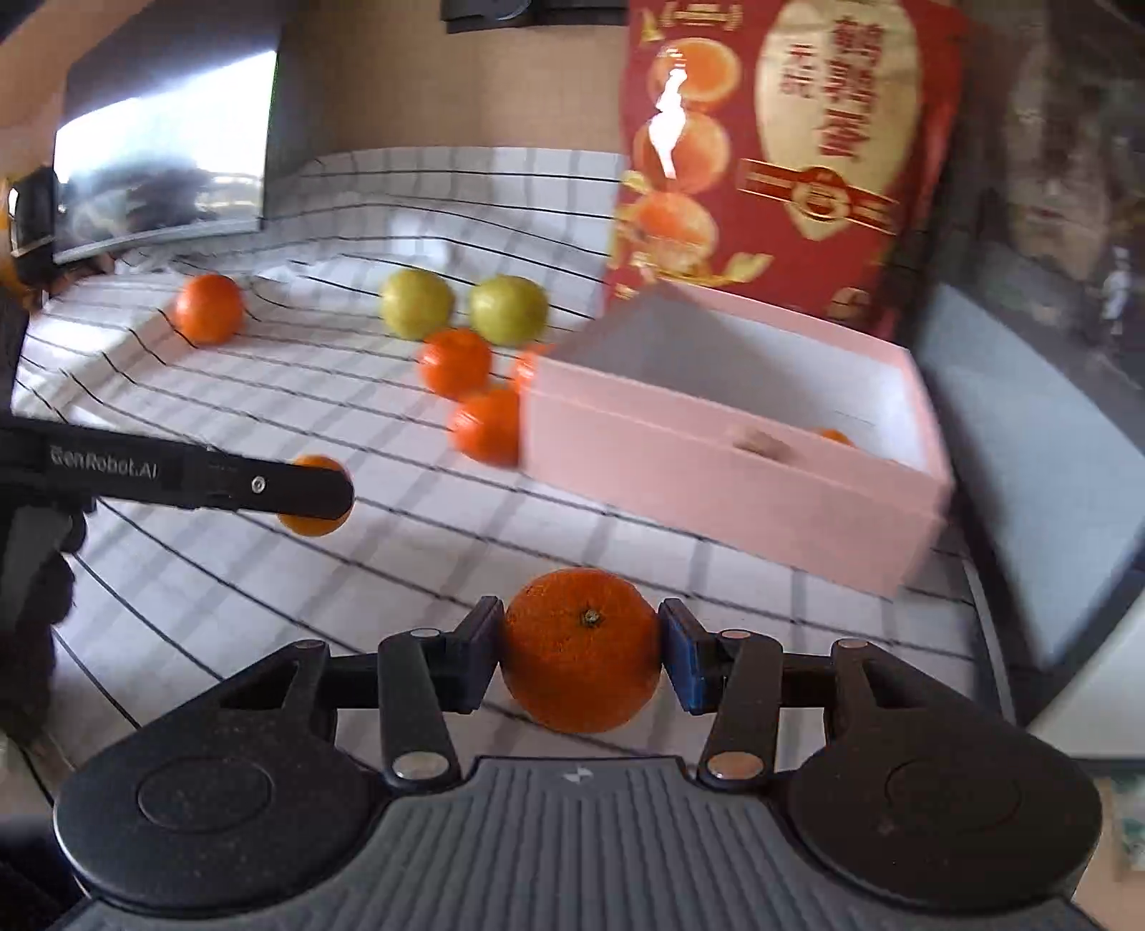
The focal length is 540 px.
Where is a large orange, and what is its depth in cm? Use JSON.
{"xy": [578, 634], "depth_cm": 11.4}
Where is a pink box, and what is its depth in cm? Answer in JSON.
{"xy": [685, 409], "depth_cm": 22.0}
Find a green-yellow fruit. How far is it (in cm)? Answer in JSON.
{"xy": [415, 296], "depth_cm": 39.6}
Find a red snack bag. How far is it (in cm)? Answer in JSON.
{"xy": [788, 134], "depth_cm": 29.7}
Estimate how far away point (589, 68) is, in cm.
40.4
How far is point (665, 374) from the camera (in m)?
0.389
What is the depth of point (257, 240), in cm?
55.4
